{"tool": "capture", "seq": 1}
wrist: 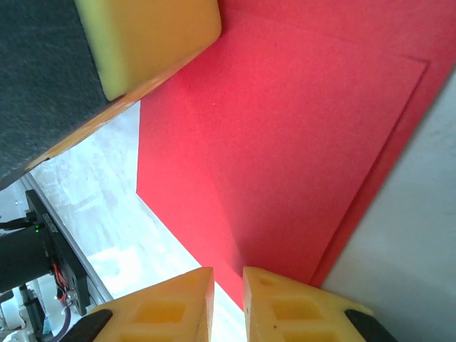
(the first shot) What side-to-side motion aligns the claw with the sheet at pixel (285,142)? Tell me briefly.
Should be 1.4 centimeters to the right.

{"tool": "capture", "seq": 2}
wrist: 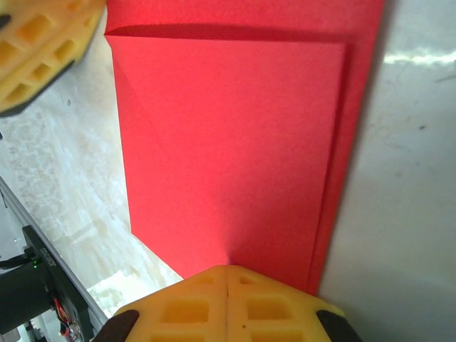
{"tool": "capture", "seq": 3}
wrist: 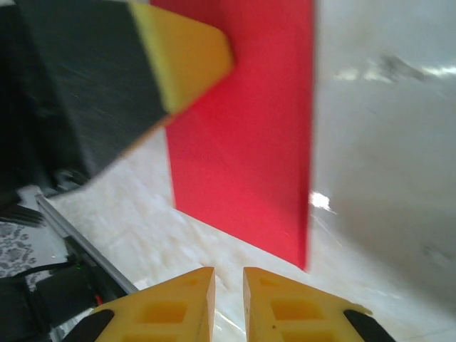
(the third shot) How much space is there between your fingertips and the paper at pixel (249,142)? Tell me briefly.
It's 5.6 centimeters.

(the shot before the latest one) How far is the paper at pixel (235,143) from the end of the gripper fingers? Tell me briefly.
Roughly 4.8 centimeters.

